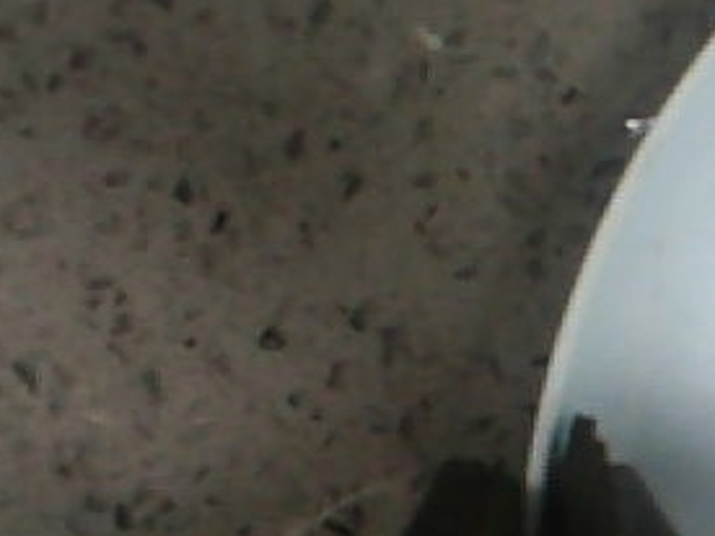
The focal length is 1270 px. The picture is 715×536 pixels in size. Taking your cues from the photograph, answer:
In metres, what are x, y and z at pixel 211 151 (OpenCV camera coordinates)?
(-0.015, -0.012, 0.135)

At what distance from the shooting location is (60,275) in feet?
0.440

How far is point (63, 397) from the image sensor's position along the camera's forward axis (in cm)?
13.3

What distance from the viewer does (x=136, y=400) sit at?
0.133 meters

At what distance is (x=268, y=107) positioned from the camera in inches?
5.35

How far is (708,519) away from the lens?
135 mm

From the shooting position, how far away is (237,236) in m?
0.135

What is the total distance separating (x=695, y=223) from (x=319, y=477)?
0.048 meters

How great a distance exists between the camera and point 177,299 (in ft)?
0.440

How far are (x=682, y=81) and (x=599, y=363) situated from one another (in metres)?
0.032

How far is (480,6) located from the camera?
0.449 ft

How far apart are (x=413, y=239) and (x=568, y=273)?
1.7cm

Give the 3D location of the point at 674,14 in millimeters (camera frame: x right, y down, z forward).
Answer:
(35, -28, 137)

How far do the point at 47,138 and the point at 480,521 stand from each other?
0.199ft

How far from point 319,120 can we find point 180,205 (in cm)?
1.7

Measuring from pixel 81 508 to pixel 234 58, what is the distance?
0.158 feet

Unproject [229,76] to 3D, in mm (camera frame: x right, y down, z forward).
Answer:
(-13, -20, 136)

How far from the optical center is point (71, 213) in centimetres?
13.5
